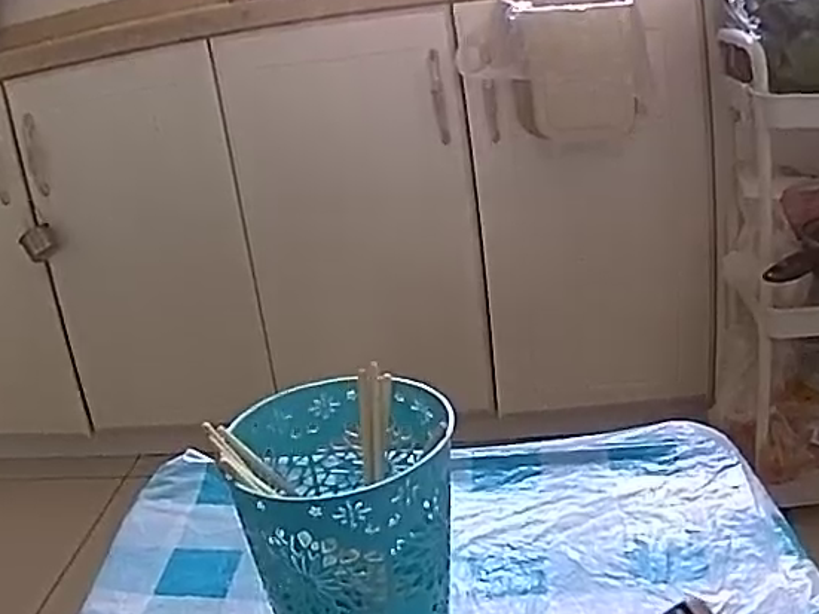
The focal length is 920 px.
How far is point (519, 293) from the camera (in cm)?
139.4
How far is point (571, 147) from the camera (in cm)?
126.9
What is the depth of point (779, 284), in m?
1.066
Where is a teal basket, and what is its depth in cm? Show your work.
Pixel: (355, 559)
Endpoints: (246, 536), (449, 541)
Span in pixels = √((449 − 246)² + (541 − 536)²) = 203 px
Physical span ≈ 11.2 cm
Distance from the camera = focal length × physical span / span in pixels = 920 × 11.2 / 203 = 50.8 cm
